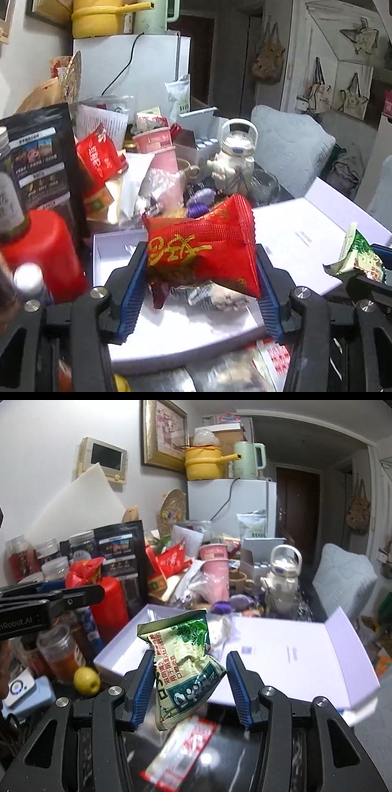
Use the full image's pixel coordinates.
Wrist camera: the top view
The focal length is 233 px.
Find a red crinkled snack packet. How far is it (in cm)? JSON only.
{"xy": [203, 247], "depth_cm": 9.4}
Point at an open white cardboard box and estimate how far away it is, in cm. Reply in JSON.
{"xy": [107, 247], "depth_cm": 37.8}
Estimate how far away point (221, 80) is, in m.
3.434
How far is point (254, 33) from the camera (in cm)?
253.9
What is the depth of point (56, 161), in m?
0.294
